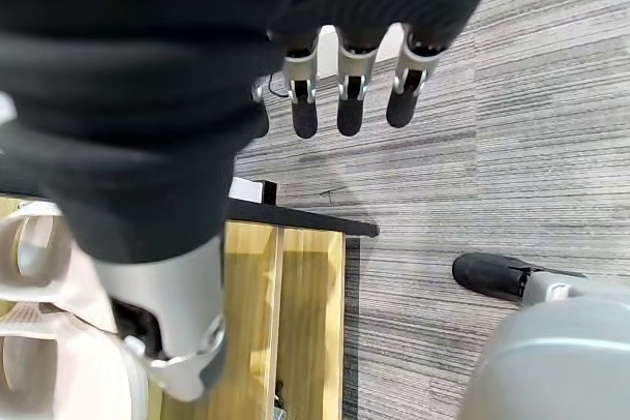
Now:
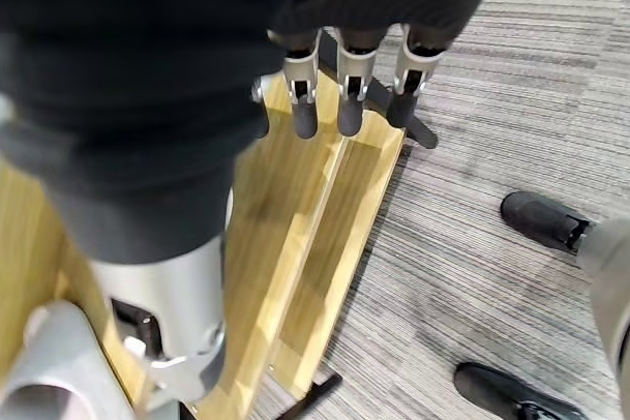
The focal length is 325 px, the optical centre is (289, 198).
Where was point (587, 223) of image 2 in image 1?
[528, 270]
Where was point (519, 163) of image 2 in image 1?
[452, 229]
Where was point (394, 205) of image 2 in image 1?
[362, 299]
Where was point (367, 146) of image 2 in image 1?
[315, 253]
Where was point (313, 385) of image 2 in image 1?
out of view
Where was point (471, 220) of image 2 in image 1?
[434, 294]
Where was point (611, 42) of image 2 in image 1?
[480, 113]
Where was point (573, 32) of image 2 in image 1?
[448, 114]
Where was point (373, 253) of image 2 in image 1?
[360, 358]
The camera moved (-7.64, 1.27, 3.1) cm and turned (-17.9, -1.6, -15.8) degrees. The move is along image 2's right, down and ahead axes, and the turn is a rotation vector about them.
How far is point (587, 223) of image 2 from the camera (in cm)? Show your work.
Match in image 1: (528, 270)
Lens distortion: small
With the camera's turn undone = (528, 270) rotated by (17.9, 1.6, 15.8) degrees = (516, 230)
Parallax in x = 516 - 587 = -71 px
Pixels from centre = 516 - 289 = 227 px
Depth = (focal length * move right - pixels from centre * move ahead) / parallax = (325 * (-7.64) - 227 * 3.1) / (-71) = (-2483 - 703.7) / (-71) = -3186.7 / (-71) = 44.9 cm
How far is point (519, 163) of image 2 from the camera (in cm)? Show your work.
Match in image 1: (452, 229)
Lens distortion: small
With the camera's turn undone = (452, 229) rotated by (17.9, 1.6, 15.8) degrees = (462, 173)
Parallax in x = 462 - 519 = -57 px
Pixels from centre = 462 - 289 = 173 px
Depth = (focal length * move right - pixels from centre * move ahead) / parallax = (325 * (-7.64) - 173 * 3.1) / (-57) = (-2483 - 536.3) / (-57) = -3019.3 / (-57) = 53.0 cm
